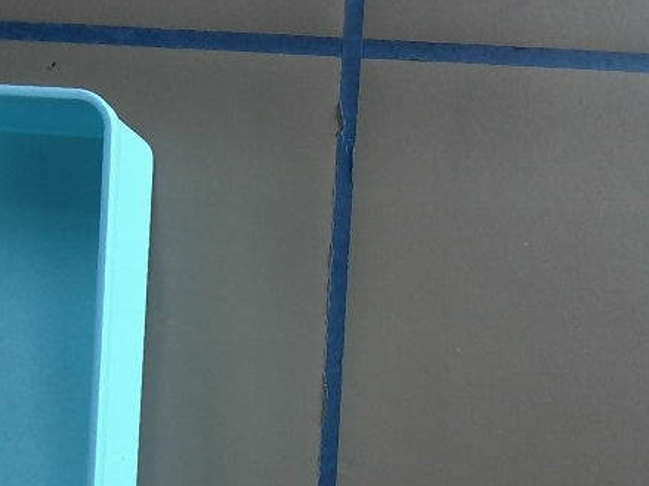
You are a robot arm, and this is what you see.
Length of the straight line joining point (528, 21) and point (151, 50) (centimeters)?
approx 20.3 cm

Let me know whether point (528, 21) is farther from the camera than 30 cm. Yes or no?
Yes

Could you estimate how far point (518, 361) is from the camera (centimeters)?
I'd say 37.8 cm.

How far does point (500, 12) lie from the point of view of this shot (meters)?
Depth: 0.368 m.

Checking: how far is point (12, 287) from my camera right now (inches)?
Depth: 14.6 in.

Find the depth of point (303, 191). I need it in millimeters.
I'd estimate 373 mm.

